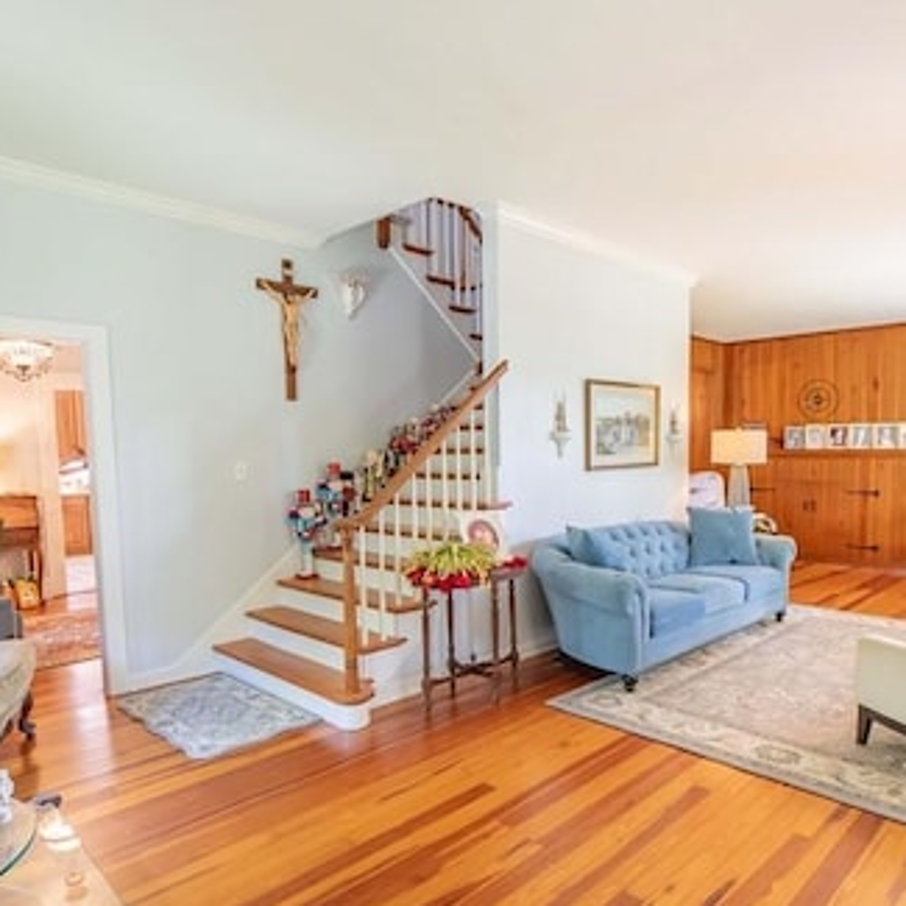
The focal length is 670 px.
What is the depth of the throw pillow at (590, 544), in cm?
437.5
